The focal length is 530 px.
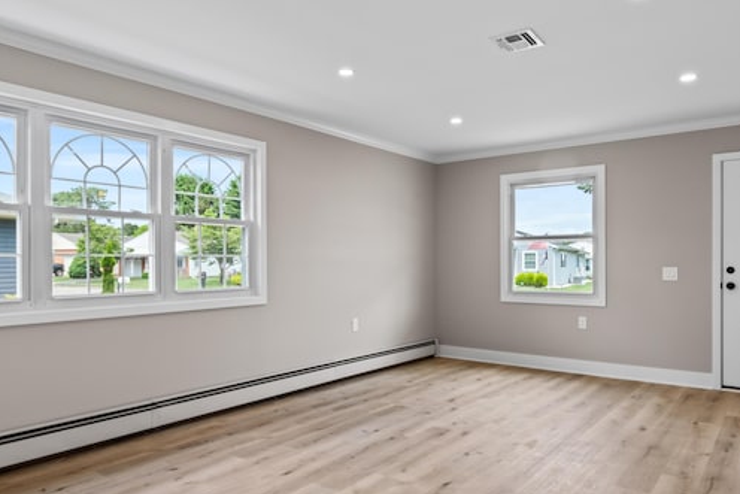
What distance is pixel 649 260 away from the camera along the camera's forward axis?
17.3ft

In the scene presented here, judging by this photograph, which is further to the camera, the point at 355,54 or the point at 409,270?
the point at 409,270

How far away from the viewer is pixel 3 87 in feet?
10.2

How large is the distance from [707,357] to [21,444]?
5510 mm

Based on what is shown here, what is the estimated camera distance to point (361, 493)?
2692 millimetres

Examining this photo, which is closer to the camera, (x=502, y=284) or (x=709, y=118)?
(x=709, y=118)

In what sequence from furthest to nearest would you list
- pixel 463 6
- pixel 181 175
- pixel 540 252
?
pixel 540 252 → pixel 181 175 → pixel 463 6

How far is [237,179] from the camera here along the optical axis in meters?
4.55

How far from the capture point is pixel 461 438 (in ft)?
11.6

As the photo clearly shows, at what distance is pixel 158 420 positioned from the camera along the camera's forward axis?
3.77 metres

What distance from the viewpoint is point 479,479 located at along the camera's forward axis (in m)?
2.85

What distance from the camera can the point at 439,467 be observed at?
3019 millimetres

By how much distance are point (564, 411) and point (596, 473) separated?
4.23 feet

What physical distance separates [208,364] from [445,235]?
357 cm

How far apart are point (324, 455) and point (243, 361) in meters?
1.41

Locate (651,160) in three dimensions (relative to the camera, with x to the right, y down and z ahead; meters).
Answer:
(2.79, -0.86, 5.28)

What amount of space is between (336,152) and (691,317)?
3.78m

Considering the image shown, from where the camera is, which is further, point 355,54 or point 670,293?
point 670,293

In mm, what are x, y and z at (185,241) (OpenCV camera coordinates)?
(-1414, -43, 4132)

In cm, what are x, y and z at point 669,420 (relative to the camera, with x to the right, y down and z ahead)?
(225, 130, 392)

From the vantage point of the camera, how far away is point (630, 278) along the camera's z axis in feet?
17.6

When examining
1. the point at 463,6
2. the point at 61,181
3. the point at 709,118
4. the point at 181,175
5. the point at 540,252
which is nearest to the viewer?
the point at 463,6

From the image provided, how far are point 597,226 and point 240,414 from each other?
13.2ft
